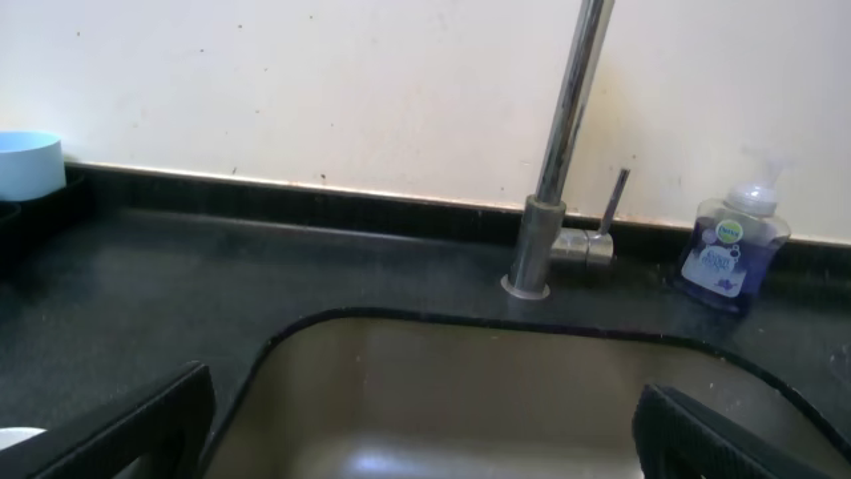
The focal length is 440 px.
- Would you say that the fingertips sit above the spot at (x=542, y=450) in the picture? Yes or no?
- yes
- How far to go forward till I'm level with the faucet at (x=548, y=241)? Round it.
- 11 inches
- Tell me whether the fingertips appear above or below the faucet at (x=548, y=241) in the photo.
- below
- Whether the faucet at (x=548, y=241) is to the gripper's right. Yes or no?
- yes
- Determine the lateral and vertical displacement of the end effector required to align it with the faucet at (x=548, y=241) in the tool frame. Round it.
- 4 inches to the right / 5 inches down
